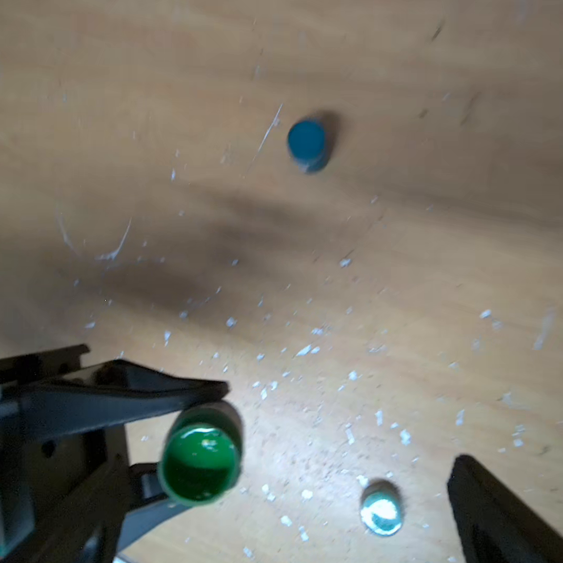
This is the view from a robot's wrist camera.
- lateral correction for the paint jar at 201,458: left
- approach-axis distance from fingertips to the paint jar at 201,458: 0.03 m
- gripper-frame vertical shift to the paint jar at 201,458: 0.03 m down
